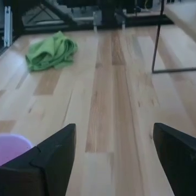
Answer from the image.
> what sideways move puts the gripper in line with the crumpled green cloth at [51, 50] (metres)? Number only. Count right as positive.
-0.137
> How far is the crumpled green cloth at [51, 50] beyond where the jaws currently end, along the gripper axis (metres)? Number only.
0.396
